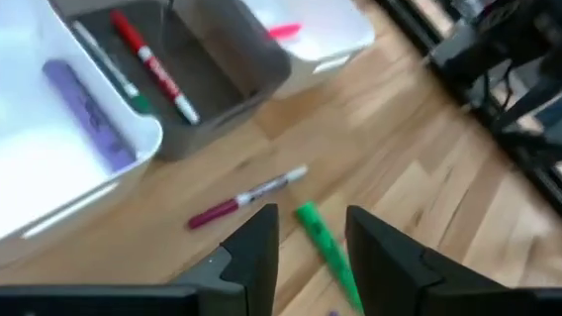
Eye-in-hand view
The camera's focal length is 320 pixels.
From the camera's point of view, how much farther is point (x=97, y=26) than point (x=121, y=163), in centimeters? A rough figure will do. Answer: I'd say 6 cm.
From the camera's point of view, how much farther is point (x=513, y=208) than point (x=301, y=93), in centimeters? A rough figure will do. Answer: I'd say 9 cm.
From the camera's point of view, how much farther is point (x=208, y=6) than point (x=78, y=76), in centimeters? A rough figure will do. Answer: I'd say 9 cm.
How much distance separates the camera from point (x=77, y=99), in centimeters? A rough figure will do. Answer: About 27 cm.
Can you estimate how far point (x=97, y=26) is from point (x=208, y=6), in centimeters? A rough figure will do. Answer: The distance is about 12 cm.
